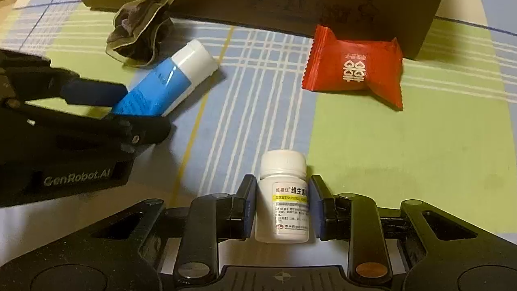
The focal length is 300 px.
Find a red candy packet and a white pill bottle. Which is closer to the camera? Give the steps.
Red candy packet: pixel (354, 70), depth ≈ 18.5 cm
White pill bottle: pixel (283, 194), depth ≈ 13.1 cm
Compare the depths: 13.1 < 18.5
Closer: white pill bottle
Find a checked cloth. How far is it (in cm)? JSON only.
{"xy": [465, 137], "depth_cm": 17.7}
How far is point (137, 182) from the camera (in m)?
0.182
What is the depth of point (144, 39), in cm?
21.0
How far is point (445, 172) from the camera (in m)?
0.168
